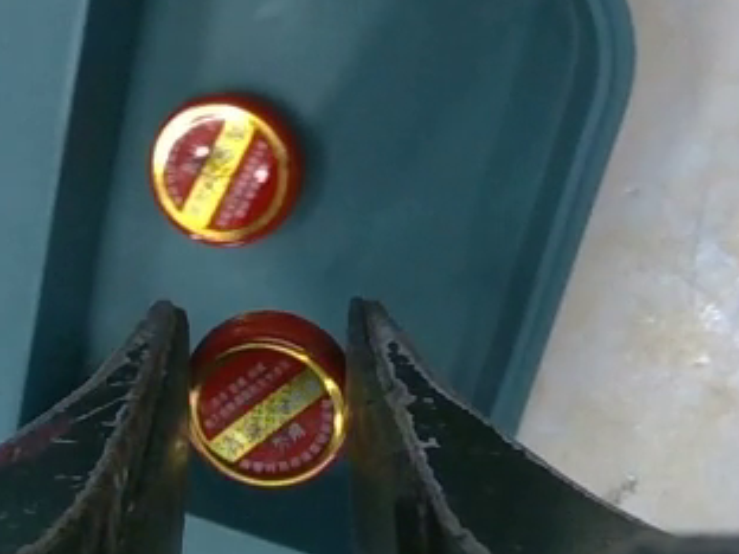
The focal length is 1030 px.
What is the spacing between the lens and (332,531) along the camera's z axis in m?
0.18

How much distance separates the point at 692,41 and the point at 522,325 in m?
0.05

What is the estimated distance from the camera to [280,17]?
16.6 cm

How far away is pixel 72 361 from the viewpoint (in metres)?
0.19

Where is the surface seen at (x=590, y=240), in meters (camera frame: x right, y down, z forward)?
(0.036, -0.006, 0.173)

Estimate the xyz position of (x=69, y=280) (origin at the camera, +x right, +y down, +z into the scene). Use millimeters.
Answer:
(-54, 0, 182)

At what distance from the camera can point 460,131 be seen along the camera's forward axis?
0.17 m

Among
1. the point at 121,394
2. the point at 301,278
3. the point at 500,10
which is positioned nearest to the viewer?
the point at 121,394

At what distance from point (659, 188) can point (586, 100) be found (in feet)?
0.10

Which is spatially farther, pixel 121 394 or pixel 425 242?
pixel 425 242

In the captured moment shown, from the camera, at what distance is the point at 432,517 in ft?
0.25

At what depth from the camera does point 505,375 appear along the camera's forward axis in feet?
0.51

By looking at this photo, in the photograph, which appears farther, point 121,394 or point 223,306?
point 223,306

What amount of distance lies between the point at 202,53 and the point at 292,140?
22 mm

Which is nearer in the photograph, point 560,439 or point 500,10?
point 500,10

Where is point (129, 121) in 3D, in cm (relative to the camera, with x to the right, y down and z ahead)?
(-4.2, -2.7, 17.6)

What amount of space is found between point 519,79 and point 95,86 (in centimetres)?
7.0

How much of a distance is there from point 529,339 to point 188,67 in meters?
0.07

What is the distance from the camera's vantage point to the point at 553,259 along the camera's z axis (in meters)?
0.15

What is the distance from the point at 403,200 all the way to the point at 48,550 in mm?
117

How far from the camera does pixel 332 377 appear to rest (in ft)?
0.48

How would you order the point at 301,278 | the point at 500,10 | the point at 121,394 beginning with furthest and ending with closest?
the point at 301,278 → the point at 500,10 → the point at 121,394

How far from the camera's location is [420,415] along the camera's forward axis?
4.01 inches
